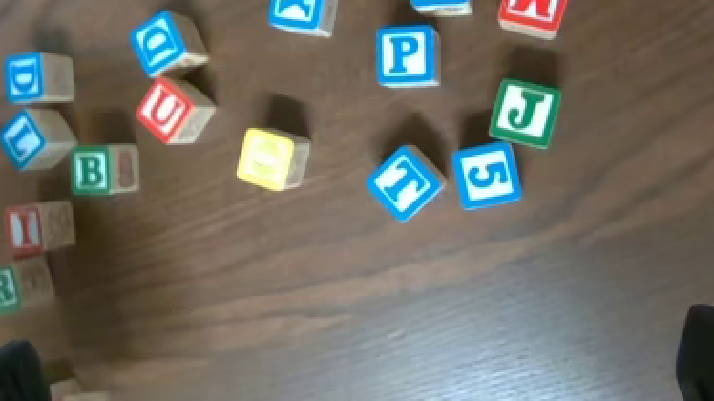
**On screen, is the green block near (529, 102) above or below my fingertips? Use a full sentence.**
In the image, the green block near (529, 102) is above the fingertips.

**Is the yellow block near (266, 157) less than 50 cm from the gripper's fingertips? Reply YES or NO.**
YES

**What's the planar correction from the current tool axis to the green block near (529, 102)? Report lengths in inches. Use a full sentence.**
The alignment correction needed for the green block near (529, 102) in the tool frame is 3.6 in to the right and 1.5 in down.

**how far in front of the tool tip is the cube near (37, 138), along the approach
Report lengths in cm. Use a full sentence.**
In the pointing direction, the distance still to close between the jaws and the cube near (37, 138) is 29.4 cm.

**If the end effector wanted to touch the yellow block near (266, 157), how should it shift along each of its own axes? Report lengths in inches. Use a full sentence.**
Measured from the fingertips in gripper coordinates, the yellow block near (266, 157) lies 1.8 in to the left, 3.2 in down and 9.8 in forward.

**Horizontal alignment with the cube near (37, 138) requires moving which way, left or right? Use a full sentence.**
To reach the cube near (37, 138), the hand has to go left.

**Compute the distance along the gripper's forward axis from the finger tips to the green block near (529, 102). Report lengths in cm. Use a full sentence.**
The axial distance from the jaws to the green block near (529, 102) is 22.3 cm.

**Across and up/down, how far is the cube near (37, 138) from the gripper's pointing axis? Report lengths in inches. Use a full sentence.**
The in-plane displacement from the gripper axis to the cube near (37, 138) amounts to 7.9 in to the left and 3.5 in down.

